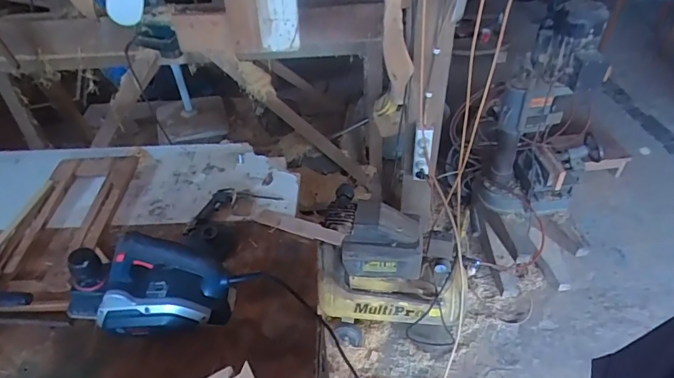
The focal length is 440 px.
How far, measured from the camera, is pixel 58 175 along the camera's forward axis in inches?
40.14

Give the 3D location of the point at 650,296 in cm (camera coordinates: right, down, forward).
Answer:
(117.2, 40.1, 163.4)

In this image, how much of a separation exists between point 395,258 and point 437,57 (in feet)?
2.09

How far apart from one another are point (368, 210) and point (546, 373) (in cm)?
82.4

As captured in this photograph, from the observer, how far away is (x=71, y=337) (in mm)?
730

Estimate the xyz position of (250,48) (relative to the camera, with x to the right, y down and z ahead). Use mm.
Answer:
(-221, -361, 1132)

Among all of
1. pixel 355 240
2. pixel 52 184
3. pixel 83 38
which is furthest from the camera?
pixel 83 38

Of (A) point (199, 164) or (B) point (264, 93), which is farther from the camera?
(B) point (264, 93)

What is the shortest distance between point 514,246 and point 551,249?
16.7 cm

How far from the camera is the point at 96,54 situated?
1611mm

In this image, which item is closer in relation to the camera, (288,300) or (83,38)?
(288,300)

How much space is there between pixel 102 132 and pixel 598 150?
1.83 meters

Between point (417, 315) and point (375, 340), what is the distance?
0.22 metres

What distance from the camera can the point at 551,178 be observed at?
1.51 m

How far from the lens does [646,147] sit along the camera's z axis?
6.901ft

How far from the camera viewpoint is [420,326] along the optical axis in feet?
5.19

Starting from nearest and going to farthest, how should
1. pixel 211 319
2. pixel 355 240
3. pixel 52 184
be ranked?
1. pixel 211 319
2. pixel 52 184
3. pixel 355 240

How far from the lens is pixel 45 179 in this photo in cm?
100.3

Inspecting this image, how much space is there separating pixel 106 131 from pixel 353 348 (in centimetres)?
124.6

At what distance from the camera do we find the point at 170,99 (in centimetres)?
238.7

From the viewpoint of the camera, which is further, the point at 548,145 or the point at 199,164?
the point at 548,145

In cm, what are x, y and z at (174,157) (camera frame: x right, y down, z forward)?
(-39.8, -7.6, 108.5)

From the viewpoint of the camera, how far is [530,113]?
4.454 feet
